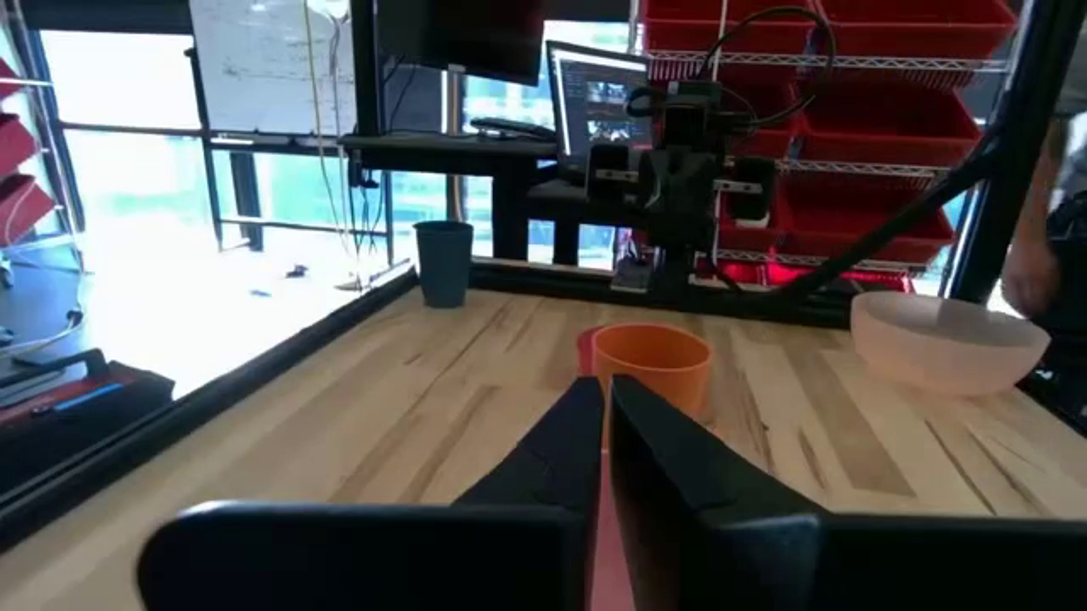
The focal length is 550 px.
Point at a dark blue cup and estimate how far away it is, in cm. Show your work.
Location: (444, 236)
Edge pixels: (444, 221), (444, 308)
Apparent size = 308 - 221 = 87 px
Physical size ≈ 11.1 cm
Depth = focal length * physical size / apparent size = 550 * 11.1 / 87 = 70.2 cm
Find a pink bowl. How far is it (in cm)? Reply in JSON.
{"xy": [948, 347], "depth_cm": 52.3}
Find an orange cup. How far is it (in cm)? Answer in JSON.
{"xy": [654, 353], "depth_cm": 46.8}
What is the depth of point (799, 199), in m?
2.432
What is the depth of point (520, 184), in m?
1.104
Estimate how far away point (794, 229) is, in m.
2.274
